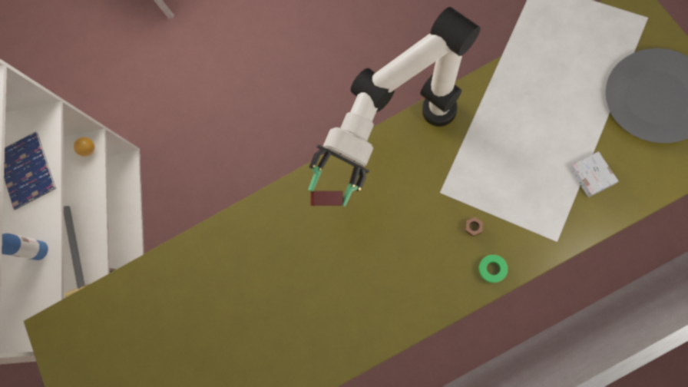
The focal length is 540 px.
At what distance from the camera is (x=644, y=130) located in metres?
1.285

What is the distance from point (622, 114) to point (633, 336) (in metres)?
0.557

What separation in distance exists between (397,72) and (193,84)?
4.615ft

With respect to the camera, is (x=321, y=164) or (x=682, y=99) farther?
(x=682, y=99)

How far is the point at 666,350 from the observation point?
88.0cm

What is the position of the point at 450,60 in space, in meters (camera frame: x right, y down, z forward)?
(0.218, -0.274, 1.105)

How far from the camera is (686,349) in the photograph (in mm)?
1774

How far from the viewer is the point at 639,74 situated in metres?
1.328

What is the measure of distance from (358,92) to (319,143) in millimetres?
989

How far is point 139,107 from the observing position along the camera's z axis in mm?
2289

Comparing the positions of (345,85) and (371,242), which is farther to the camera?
(345,85)

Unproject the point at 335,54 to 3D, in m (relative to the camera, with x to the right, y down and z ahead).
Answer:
(-0.033, -0.572, 2.220)

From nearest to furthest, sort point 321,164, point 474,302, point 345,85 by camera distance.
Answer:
point 321,164 → point 474,302 → point 345,85

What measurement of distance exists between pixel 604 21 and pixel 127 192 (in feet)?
5.909

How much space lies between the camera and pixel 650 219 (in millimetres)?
1890

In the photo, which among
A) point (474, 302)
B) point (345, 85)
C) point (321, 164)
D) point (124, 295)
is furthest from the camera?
point (345, 85)

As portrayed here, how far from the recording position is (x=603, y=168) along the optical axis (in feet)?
4.135

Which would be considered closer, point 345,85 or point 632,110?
point 632,110

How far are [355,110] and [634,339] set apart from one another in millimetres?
692

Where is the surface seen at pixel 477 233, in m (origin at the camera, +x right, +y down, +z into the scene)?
(0.315, 0.095, 1.273)

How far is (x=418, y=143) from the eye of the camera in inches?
53.92

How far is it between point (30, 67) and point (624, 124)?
2.404 m

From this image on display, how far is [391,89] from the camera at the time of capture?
3.741 ft
